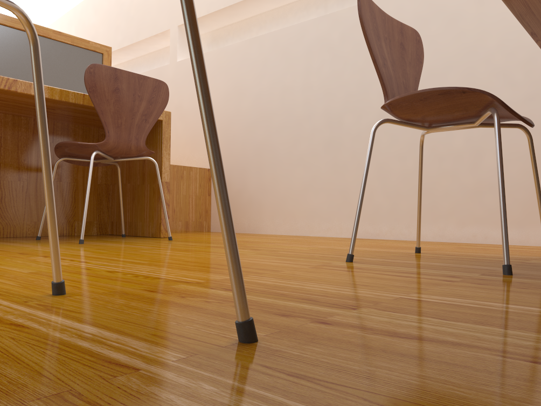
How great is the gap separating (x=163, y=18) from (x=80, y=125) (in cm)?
150

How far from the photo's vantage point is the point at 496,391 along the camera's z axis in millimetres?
312

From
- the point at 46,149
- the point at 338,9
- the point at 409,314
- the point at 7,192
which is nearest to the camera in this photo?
the point at 409,314

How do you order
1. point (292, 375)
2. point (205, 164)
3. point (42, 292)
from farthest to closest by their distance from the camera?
point (205, 164) → point (42, 292) → point (292, 375)

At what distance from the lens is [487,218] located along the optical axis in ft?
6.68

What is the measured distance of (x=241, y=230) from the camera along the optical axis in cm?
297

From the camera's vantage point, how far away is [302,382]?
0.32 m

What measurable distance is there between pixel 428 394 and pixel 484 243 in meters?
1.92

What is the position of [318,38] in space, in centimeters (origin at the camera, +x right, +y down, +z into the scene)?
(26, -91, 263)

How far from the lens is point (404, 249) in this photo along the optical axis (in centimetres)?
165

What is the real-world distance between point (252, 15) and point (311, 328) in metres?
3.11

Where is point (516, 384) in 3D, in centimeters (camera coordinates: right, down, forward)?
(17, 12, 33)

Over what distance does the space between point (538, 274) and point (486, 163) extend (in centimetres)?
120

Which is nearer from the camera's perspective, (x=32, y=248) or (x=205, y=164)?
(x=32, y=248)

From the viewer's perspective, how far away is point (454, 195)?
213 cm

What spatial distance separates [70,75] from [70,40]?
0.57ft

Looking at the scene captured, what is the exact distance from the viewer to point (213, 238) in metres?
2.32

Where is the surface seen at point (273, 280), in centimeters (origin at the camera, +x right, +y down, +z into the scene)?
(1, 13, 83)

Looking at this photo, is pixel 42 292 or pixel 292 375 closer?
pixel 292 375

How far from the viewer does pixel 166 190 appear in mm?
2278

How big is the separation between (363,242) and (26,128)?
1630mm

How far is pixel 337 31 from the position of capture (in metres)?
2.55

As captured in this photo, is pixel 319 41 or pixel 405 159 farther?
pixel 319 41
